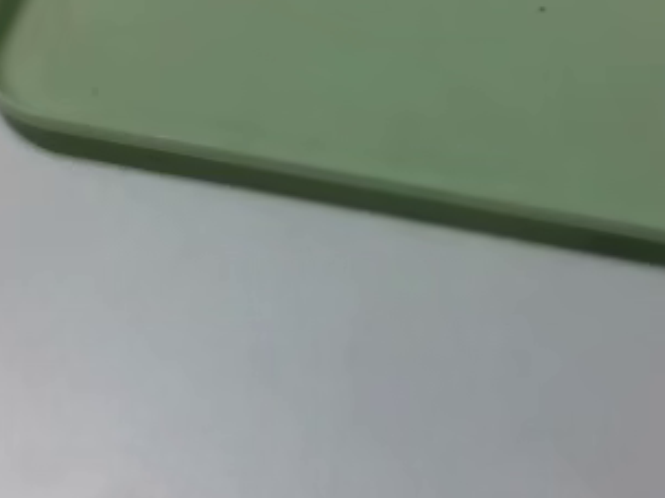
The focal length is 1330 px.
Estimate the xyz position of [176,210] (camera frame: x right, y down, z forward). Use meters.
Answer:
(-0.048, -0.012, 0.409)

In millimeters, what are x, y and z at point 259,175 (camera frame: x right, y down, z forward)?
(-23, -23, 414)

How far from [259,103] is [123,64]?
48 millimetres

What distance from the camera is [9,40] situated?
17.44 inches

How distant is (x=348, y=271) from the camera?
0.396 meters

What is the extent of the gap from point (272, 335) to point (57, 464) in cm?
6.9

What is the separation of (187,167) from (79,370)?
0.074m

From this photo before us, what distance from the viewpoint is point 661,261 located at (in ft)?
1.296

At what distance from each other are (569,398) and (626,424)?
0.017 m

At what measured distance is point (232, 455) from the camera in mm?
368

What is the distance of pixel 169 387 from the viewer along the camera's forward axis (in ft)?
1.245

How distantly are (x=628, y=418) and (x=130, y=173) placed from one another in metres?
0.168

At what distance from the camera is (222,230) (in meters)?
0.405

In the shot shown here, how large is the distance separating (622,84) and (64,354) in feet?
0.637

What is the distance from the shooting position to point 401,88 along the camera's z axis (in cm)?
42.8

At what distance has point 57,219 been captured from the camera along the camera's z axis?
40.9 centimetres

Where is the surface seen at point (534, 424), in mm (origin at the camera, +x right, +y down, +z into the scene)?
(56, 49, 370)

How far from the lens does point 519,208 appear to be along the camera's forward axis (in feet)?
1.297
